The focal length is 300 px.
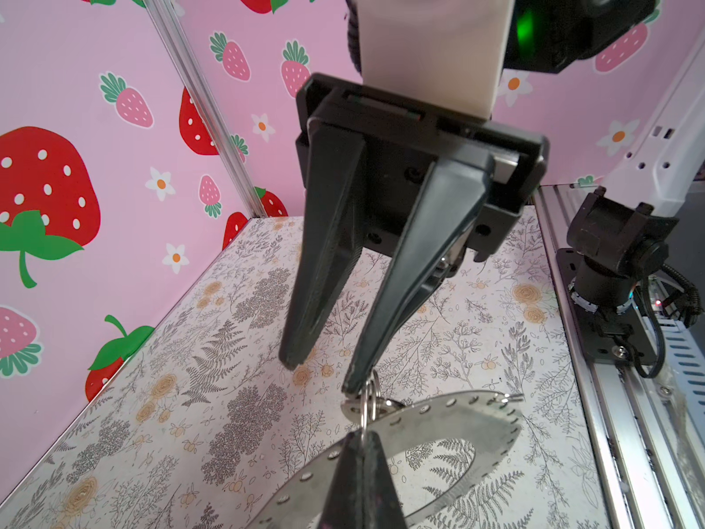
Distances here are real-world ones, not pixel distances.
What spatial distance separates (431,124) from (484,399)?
101 millimetres

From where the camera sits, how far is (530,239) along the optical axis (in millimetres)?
530

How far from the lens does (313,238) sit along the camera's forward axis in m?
0.103

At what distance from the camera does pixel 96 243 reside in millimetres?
545

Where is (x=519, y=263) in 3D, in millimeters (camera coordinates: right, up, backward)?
(286, 0, -494)

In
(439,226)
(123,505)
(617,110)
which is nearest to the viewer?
(439,226)

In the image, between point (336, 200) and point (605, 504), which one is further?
point (605, 504)

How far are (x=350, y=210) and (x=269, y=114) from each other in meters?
0.707

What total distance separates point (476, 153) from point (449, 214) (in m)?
0.026

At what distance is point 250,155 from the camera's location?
815mm

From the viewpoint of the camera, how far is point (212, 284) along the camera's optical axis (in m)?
0.666

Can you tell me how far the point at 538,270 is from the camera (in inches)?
18.66

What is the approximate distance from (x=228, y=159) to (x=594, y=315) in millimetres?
848

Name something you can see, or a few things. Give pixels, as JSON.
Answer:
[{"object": "keyring", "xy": [491, 426]}]

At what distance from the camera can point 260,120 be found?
0.739 m

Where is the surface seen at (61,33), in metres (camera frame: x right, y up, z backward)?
(-0.465, 0.347, -0.509)

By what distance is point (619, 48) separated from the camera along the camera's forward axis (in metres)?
0.480

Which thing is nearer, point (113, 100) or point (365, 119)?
point (365, 119)
